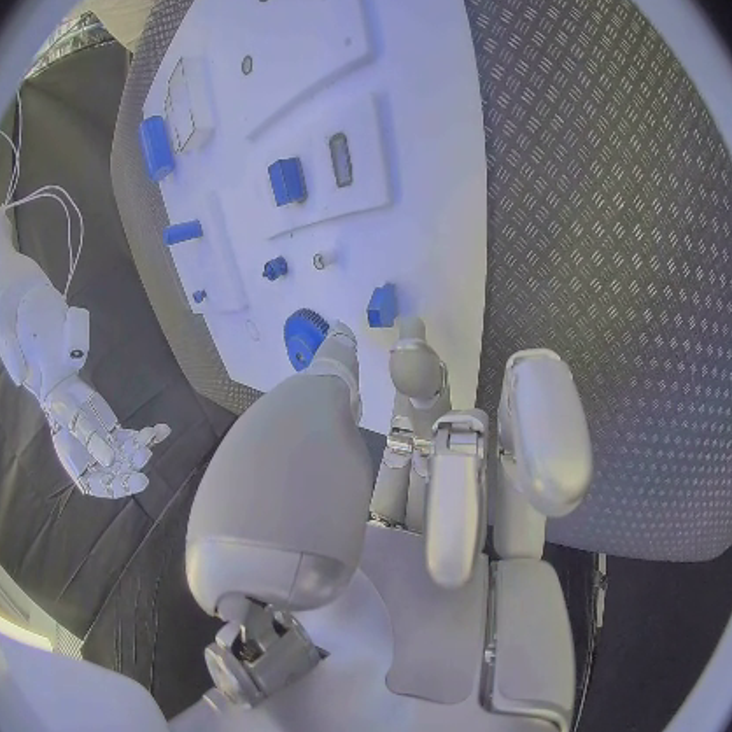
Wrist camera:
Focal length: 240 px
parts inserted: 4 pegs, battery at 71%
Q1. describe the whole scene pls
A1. A white and grey robot hand fills the foreground, with its fingers near a white work surface that has blue parts and white blocks with holes on it. The surface sits on a grey textured mat. Another white robot hand is off to the left over dark fabric.

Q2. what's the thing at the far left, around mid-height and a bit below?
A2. It's a white robotic hand and forearm.

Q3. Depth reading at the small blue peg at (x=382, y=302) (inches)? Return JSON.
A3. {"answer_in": 5.7}

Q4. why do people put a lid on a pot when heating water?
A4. The lid traps heat and steam, so the water boils faster.

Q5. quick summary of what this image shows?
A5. A robot hand reaches over a white board holding several blue parts, with a second robot hand off to the left.

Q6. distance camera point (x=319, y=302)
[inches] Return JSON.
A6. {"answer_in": 7.6}

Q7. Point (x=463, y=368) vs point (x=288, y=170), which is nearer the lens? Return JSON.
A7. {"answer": "point (x=288, y=170)"}

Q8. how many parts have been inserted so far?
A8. 4 pegs

